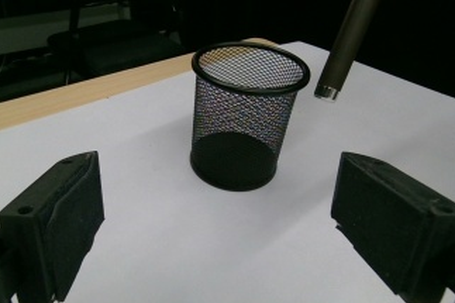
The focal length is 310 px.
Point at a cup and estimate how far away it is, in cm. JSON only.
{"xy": [254, 75], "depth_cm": 27.8}
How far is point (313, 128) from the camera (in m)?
0.349
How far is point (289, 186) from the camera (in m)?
0.277
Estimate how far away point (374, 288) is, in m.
0.207
